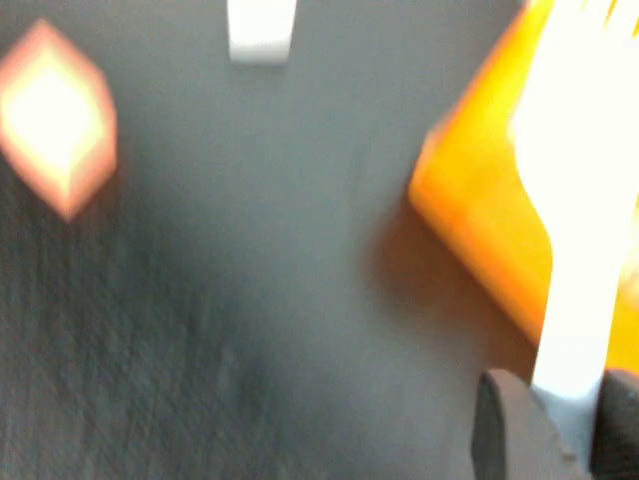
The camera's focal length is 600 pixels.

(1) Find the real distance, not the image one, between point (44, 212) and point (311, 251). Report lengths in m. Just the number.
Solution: 0.132
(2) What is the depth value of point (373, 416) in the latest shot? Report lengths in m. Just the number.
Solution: 0.303
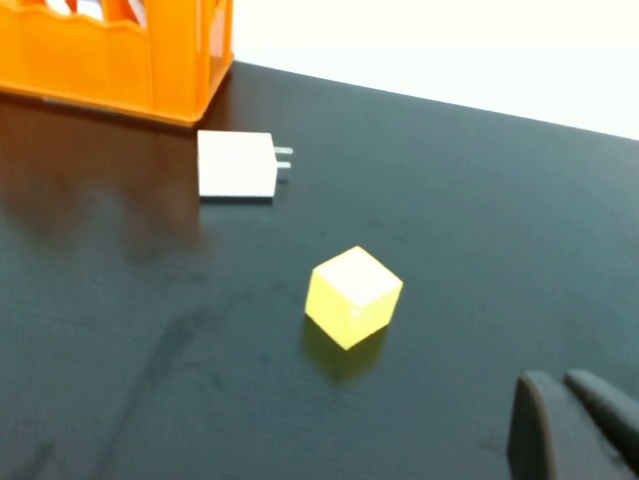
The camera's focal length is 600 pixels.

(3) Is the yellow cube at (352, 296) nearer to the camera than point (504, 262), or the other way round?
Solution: yellow cube at (352, 296)
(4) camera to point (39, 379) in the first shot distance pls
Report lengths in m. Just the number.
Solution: 0.282
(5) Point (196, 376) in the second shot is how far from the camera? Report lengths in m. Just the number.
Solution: 0.307
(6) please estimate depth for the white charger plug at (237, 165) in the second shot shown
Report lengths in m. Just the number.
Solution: 0.410
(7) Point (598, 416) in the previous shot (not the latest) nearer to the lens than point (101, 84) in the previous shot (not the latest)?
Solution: yes
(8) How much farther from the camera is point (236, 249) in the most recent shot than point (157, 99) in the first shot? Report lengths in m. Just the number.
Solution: 0.066
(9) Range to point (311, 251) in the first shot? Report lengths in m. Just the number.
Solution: 0.315
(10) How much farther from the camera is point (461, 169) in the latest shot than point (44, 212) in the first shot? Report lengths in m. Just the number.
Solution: 0.199
